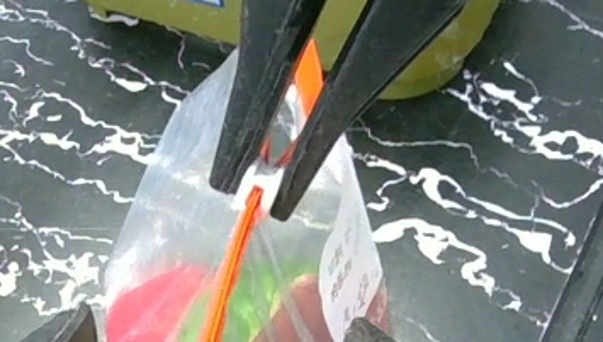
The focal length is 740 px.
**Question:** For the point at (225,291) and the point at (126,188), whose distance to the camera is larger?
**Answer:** the point at (126,188)

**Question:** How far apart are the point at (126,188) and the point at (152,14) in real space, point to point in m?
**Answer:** approx. 0.138 m

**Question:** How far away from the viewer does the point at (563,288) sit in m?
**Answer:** approx. 0.438 m

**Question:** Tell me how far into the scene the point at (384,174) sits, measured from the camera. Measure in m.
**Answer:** approx. 0.495 m

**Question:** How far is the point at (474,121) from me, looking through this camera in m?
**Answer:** approx. 0.514 m

